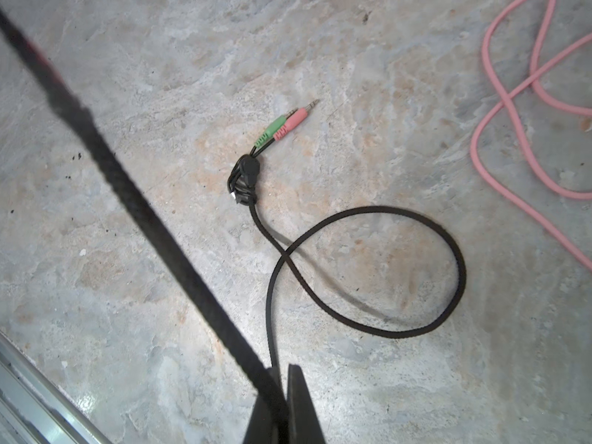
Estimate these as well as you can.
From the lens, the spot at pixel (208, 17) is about 10.3 inches away.
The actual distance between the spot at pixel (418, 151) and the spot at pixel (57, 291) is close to 15.0 inches.
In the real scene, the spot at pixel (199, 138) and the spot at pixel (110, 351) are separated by 8.6 inches, point to point.
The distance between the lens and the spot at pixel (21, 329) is 10.2 inches.
